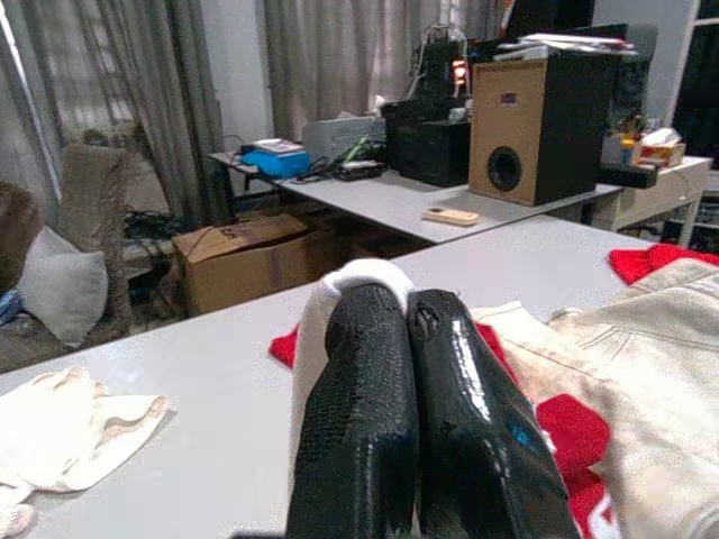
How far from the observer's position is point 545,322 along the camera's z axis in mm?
594

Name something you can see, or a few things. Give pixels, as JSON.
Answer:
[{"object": "speaker", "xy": [528, 128]}]

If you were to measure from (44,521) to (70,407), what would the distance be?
119mm

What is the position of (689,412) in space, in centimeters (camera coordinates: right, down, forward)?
(29.6, 12.9, 40.9)

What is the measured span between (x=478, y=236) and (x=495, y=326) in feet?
1.258

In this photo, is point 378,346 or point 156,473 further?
point 156,473

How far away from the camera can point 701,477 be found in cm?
32.4

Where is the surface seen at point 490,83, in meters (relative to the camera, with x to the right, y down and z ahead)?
(0.309, -0.451, 1.095)

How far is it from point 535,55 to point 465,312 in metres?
1.115

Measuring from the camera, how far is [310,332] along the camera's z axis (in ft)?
0.336

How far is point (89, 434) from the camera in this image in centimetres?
43.4

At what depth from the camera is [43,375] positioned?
0.497 m

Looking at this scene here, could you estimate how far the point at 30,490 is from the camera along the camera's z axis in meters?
0.383

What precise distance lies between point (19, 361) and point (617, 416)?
122.7 cm

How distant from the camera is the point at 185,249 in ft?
4.495

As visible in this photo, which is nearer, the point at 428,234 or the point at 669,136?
the point at 428,234

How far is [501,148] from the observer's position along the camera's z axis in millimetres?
1116

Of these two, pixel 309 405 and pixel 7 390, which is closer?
pixel 309 405
